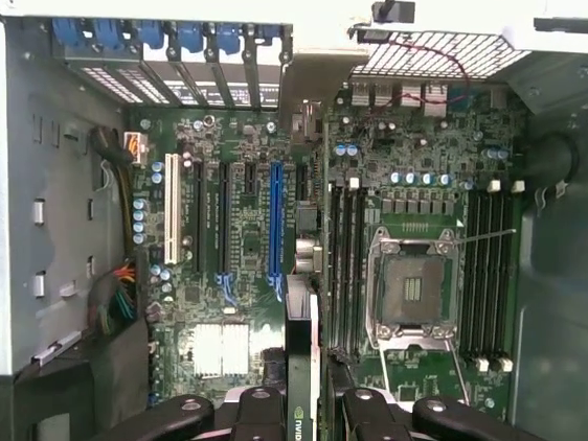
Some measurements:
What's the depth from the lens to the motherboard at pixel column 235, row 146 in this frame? ~0.334 metres
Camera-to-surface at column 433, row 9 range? ~0.188 metres
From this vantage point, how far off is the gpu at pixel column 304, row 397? ~0.124 metres
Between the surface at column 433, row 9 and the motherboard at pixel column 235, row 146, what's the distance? ~0.186 metres
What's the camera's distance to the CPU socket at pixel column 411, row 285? ~0.344 metres
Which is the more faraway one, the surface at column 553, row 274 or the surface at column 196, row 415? the surface at column 553, row 274
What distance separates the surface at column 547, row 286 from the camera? ~0.315 metres
